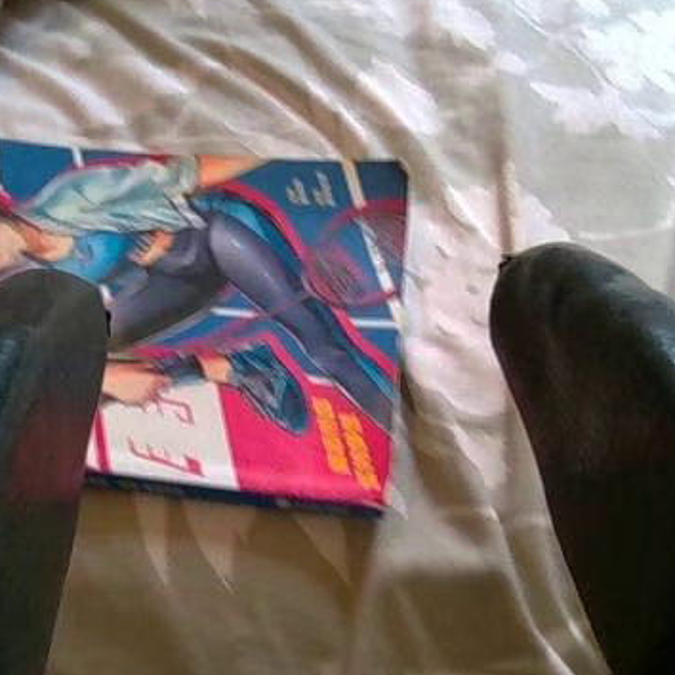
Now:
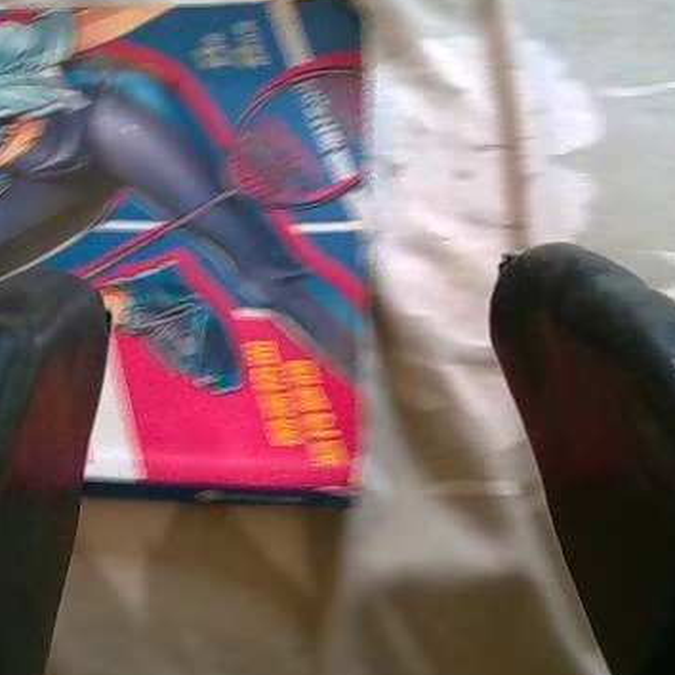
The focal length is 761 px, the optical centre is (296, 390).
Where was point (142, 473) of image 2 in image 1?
[236, 484]
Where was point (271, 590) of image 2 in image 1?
[320, 574]
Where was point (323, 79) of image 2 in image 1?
[375, 219]
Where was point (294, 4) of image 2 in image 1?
[356, 165]
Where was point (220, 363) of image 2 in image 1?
[293, 412]
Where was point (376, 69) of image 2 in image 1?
[412, 208]
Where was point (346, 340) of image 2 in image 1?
[382, 403]
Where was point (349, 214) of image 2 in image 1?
[389, 315]
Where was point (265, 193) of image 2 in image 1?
[331, 297]
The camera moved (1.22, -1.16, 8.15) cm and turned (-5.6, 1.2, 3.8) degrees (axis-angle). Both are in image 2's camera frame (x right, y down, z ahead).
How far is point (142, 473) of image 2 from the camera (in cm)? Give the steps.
In image 1: (236, 484)
Lens distortion: small
Corrected for the turn = (236, 484) rotated by (5.6, -1.2, -3.8) degrees = (224, 414)
Parallax in x = 224 - 142 = 82 px
Pixels from centre = 224 - 296 = -72 px
Depth = (focal length · move right - pixels from centre · move ahead) / parallax = (761 · 1.22 - (-72) · 8.15) / 82 = (928.42 - (-586.8)) / 82 = 1515.22 / 82 = 18.5 cm
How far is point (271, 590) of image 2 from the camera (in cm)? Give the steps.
In image 1: (320, 574)
Lens distortion: small
Corrected for the turn = (320, 574) rotated by (5.6, -1.2, -3.8) degrees = (313, 495)
Parallax in y = 495 - 590 = -95 px
Pixels from centre = 495 - 390 = 105 px
Depth = (focal length · move down - pixels from centre · move ahead) / parallax = (761 · (-1.16) - 105 · 8.15) / (-95) = (-882.76 - 855.75) / (-95) = -1738.51 / (-95) = 18.3 cm
